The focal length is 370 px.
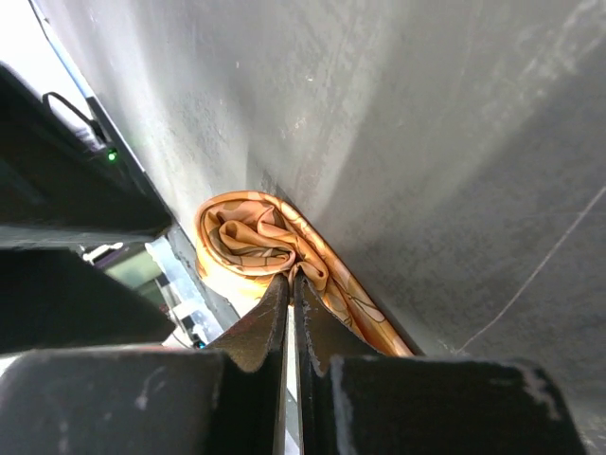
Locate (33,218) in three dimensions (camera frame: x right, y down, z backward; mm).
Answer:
(-77, -4, -105)

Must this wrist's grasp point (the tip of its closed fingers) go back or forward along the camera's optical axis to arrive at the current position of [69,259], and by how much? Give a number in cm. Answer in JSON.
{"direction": "forward", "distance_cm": 3.5}

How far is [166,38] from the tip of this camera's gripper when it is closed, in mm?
121

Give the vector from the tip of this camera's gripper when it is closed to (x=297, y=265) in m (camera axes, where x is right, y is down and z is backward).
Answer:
(0.002, -0.007, 0.012)

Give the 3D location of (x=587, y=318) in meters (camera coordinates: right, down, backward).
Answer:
(0.049, 0.015, -0.063)

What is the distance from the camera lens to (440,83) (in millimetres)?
65

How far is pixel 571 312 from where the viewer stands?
0.065m

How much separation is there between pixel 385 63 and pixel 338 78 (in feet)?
0.051

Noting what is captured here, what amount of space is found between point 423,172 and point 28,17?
713 mm

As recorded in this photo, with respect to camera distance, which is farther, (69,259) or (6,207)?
(69,259)

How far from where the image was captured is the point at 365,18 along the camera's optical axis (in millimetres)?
72

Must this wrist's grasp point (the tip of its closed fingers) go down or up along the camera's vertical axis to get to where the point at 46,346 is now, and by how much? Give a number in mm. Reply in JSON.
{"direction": "down", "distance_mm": 28}

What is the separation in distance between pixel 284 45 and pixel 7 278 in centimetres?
16.5

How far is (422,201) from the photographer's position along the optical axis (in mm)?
82

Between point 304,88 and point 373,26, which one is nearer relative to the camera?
point 373,26

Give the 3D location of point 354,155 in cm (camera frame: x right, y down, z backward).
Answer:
(1.3, -1.9, -9.4)

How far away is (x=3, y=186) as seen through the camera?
107mm

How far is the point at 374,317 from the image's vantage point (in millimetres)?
122

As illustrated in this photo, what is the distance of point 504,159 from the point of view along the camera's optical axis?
0.203 ft

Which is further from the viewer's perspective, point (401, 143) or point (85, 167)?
point (85, 167)

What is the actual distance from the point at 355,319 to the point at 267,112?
7.6 cm

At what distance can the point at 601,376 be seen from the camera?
0.066 meters

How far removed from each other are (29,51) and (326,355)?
73.5 centimetres

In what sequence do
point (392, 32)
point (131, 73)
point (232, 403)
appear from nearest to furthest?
1. point (232, 403)
2. point (392, 32)
3. point (131, 73)

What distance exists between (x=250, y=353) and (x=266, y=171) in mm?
84

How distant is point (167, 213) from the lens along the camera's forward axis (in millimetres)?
122

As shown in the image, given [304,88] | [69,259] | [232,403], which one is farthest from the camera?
[69,259]
